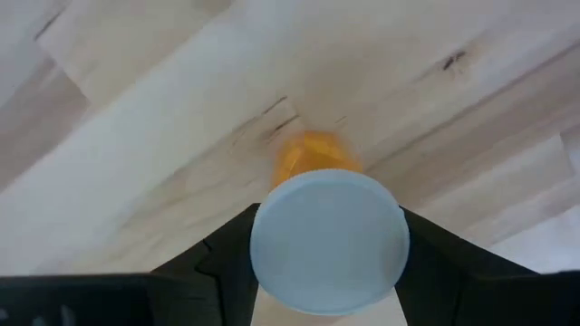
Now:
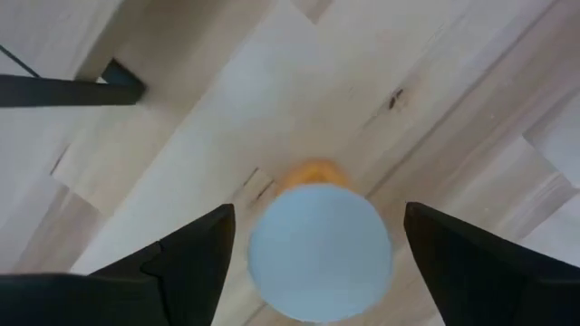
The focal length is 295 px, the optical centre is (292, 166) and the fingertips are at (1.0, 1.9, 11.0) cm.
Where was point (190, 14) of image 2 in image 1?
out of view
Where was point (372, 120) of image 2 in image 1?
[421, 78]
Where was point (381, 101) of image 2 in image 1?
[437, 60]
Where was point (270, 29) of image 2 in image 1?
out of view
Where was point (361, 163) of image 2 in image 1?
[392, 123]
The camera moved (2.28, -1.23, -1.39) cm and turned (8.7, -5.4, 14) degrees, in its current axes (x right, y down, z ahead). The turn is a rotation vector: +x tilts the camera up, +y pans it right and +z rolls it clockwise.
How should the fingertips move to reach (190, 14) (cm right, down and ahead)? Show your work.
Same point in image 1: out of view, so can't triangulate
Depth by eye ≈ 14.5 cm
Right of the camera ≈ -5.1 cm
Down from the camera ≈ -7.6 cm
From the fingertips = (right, down, depth) − fingertips = (-5.1, -7.6, 14.5) − (1.0, 1.9, 11.0) = (-6.1, -9.5, 3.5) cm
Between the fingers? no
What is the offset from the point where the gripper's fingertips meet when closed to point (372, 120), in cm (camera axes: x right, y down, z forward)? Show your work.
Same point in image 1: (421, 78)
Lens distortion: small
Corrected for the turn = (421, 78) rotated by (-8.7, 5.4, -14) degrees = (429, 90)
Parallax in x = 429 − 372 = 57 px
Pixels from centre = 429 − 292 = 137 px
Depth = (focal length × move right − pixels from centre × move ahead) ÷ parallax = (295 × 2.28 − 137 × (-1.39)) ÷ 57 = (672.6 − (-190.43)) ÷ 57 = 863.03 ÷ 57 = 15.1 cm
Right of the camera = (x − centre x) × depth ÷ focal length = (372 − 292) × 15.1 ÷ 295 = 4.1 cm
Down from the camera = (y − centre y) × depth ÷ focal length = (120 − 166) × 15.1 ÷ 295 = -2.4 cm
From the fingertips = (right, down, depth) − fingertips = (4.1, -2.4, 15.1) − (1.0, 1.9, 11.0) = (3.1, -4.3, 4.1) cm
Between the fingers? no
